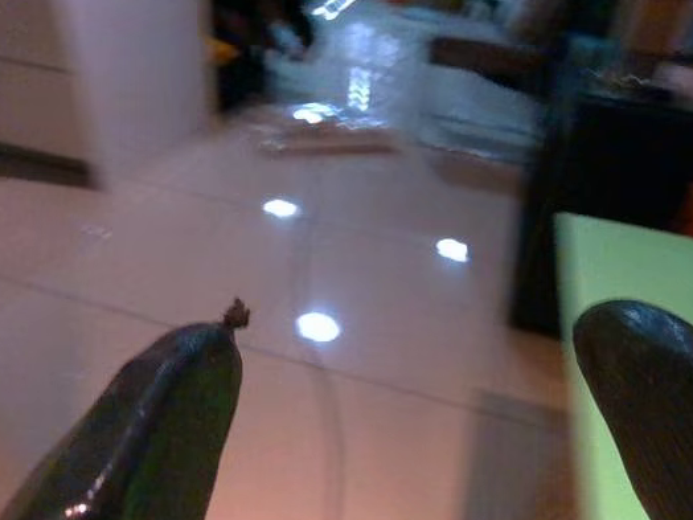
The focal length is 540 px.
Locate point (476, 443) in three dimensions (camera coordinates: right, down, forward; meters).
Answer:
(0.228, 0.323, 0.928)

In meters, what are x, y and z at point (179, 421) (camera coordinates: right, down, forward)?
(-0.023, 0.022, 0.074)

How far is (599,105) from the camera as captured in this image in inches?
34.05

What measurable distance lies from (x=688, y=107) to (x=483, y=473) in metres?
0.70

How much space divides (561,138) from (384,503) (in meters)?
0.68

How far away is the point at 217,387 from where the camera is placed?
9.0 centimetres

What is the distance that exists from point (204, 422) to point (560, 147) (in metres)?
0.96

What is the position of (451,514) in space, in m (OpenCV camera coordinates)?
(0.167, 0.404, 0.838)

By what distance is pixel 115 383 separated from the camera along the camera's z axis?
0.08 metres

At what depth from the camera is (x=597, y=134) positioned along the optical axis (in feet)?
2.91

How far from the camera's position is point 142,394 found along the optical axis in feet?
0.24

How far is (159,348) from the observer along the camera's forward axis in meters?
0.09

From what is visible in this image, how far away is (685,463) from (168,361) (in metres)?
0.07

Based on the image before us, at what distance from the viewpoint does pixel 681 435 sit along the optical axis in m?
0.07

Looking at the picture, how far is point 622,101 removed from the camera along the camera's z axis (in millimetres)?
872

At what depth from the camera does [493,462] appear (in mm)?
903
